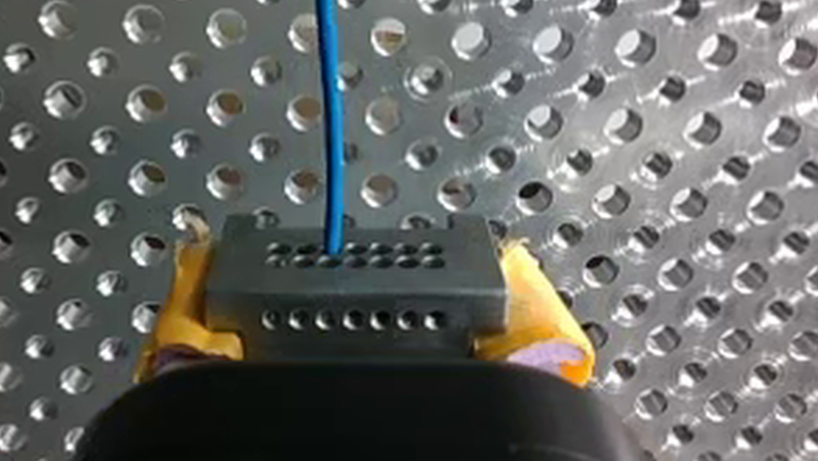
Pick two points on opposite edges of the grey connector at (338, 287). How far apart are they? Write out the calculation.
True span ≈ 4.3 cm
Edge pixels: (207, 287), (503, 287)
Span in the image = 503 - 207 = 296 px
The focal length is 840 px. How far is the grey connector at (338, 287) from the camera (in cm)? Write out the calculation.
Depth = focal length * true span / span in the image = 840 * 4.3 / 296 = 12.2 cm
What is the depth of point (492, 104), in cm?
21.2
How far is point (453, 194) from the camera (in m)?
0.221
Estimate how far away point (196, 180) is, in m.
0.217
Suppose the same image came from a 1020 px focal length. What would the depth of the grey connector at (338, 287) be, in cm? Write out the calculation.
Depth = focal length * true span / span in the image = 1020 * 4.3 / 296 = 14.8 cm
